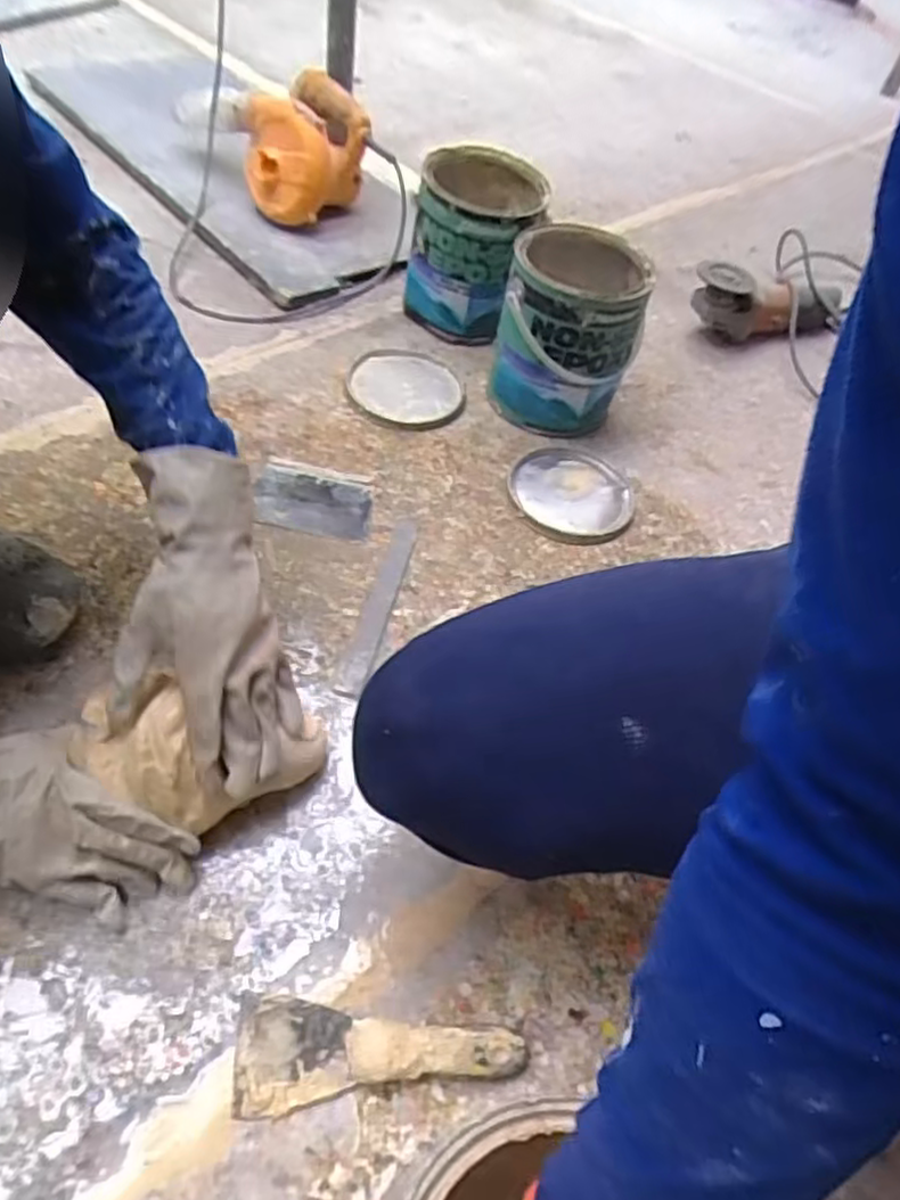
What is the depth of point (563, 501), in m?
0.89
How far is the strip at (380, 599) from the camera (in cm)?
76.2
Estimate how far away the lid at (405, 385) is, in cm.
98.2
